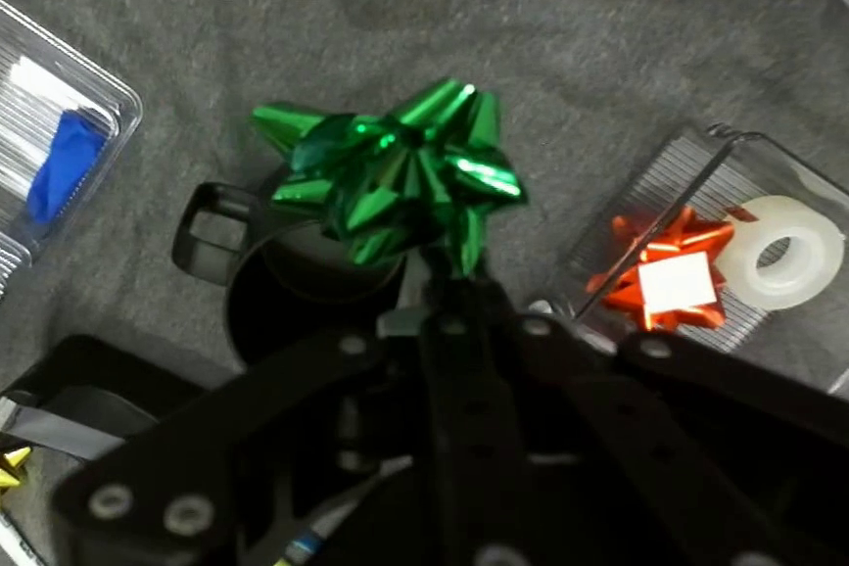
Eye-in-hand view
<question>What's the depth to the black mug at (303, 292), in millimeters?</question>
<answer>352 mm from the camera.</answer>
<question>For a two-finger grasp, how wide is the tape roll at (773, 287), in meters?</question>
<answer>Something like 0.055 m.</answer>
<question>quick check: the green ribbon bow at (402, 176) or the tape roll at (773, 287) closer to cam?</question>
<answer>The green ribbon bow, I think.</answer>
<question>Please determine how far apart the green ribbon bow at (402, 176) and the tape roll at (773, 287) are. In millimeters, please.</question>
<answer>My estimate is 293 mm.</answer>
